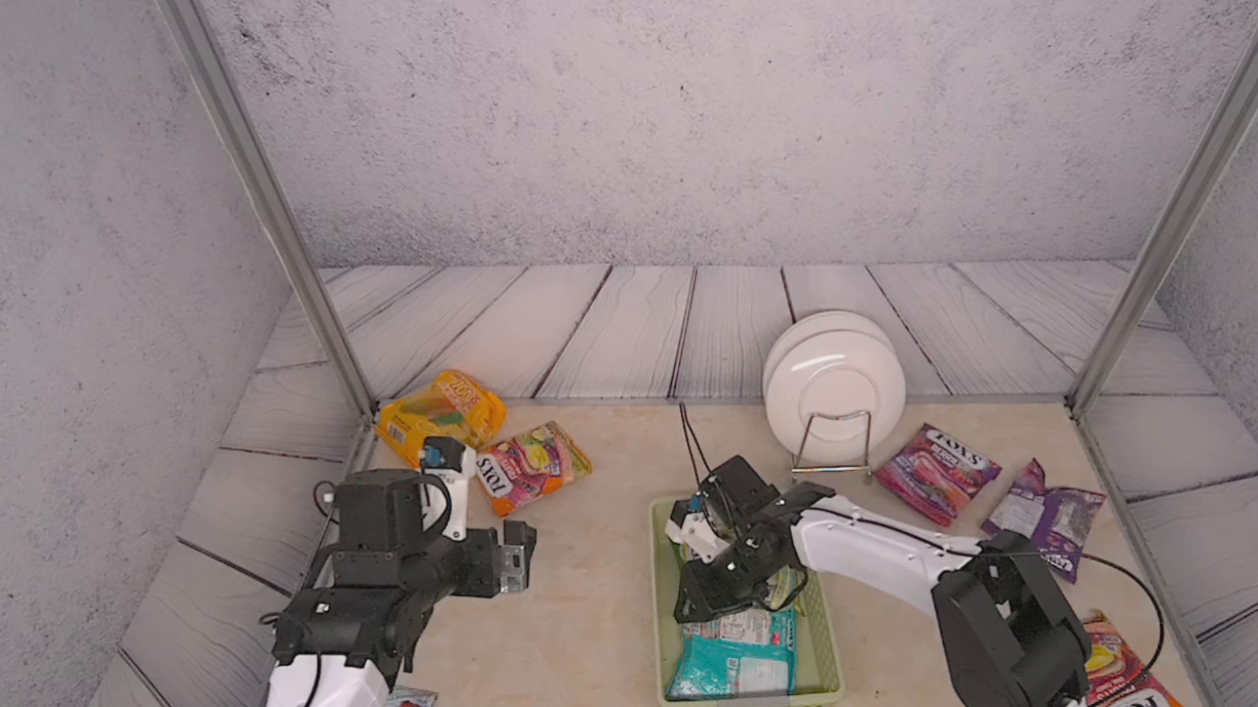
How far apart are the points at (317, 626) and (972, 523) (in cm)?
86.6
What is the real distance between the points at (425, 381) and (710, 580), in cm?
63.7
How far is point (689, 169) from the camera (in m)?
0.970
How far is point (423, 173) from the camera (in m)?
0.977
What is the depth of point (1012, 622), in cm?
59.1
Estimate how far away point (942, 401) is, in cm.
125.8
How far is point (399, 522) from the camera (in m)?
0.585
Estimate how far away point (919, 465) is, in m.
1.114
